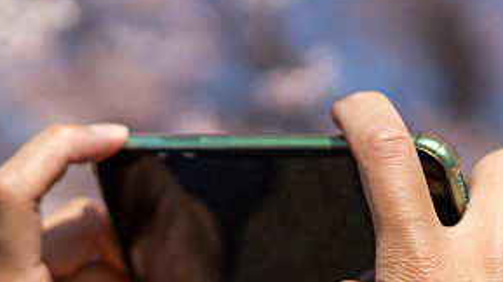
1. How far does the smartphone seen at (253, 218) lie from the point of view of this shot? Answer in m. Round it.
Roughly 0.47m from the viewpoint.
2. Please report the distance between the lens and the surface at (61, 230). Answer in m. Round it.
I'd estimate 0.50m.
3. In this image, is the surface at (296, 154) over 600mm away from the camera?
Nope
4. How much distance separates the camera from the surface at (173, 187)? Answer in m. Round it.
Depth: 0.47m.
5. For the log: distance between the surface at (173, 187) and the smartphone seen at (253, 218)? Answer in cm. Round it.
Looks like 3cm.
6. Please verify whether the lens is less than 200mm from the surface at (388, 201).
Nope
